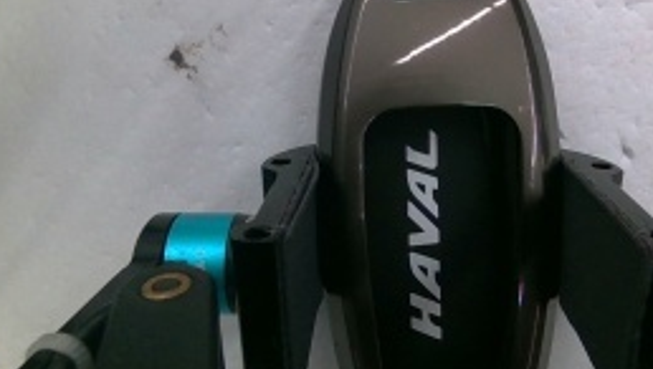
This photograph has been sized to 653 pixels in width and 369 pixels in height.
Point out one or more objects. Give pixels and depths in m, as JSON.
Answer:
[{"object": "dark glossy car key fob", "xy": [434, 241], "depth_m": 0.082}]

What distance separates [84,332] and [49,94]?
0.062 meters

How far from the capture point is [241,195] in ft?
0.358

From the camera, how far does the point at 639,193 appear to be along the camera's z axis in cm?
10.1

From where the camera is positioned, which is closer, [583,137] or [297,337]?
[297,337]

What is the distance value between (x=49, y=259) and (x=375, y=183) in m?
0.071

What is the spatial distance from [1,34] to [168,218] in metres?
0.060

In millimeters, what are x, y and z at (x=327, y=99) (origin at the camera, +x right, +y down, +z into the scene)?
(0, -13, 83)

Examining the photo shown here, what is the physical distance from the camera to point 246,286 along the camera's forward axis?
0.068 meters

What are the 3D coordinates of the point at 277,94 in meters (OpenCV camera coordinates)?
(-0.009, -0.017, 0.106)

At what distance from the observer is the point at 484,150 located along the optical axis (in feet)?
0.265

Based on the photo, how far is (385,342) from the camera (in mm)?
85

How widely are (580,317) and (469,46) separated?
4.2 centimetres

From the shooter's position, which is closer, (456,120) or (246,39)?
(456,120)

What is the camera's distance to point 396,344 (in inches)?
3.35

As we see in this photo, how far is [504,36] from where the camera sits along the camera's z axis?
77mm

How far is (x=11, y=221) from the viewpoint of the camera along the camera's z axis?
114mm
